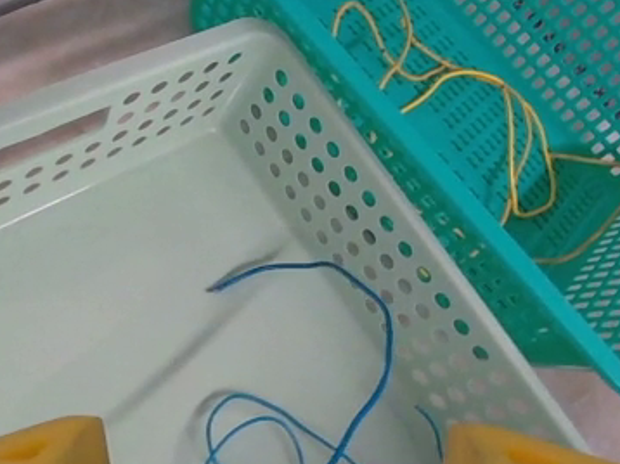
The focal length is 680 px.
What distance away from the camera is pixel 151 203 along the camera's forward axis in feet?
1.141

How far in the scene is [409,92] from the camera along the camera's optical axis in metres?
0.461

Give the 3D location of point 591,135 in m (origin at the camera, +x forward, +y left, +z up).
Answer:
(0.499, -0.202, 0.070)

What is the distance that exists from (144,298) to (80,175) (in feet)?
0.219

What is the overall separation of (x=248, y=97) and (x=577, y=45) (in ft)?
0.838

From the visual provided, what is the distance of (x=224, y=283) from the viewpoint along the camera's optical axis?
1.140 ft

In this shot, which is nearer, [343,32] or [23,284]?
[23,284]

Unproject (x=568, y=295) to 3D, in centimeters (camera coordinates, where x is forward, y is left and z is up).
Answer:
(41.6, -15.4, -3.7)

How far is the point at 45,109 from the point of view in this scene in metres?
0.256

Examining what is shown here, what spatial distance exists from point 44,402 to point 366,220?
16.8 centimetres

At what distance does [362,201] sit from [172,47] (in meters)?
0.115

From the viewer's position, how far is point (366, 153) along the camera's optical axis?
31.7 centimetres

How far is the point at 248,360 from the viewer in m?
0.339

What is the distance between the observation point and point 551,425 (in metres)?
0.309

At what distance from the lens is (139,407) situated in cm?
30.8

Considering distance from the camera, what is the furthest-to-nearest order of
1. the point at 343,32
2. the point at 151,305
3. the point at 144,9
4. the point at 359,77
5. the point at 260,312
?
the point at 343,32 > the point at 144,9 > the point at 260,312 > the point at 151,305 > the point at 359,77

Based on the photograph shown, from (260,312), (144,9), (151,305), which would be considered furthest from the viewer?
(144,9)

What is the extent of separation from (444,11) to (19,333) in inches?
14.88

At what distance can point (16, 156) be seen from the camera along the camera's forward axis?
29.0cm

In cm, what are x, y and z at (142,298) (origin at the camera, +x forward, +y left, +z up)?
(32.8, 8.1, -3.2)

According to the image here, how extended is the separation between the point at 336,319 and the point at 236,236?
0.070m

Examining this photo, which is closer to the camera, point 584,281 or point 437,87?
point 584,281

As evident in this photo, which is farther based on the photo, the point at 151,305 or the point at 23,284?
the point at 151,305
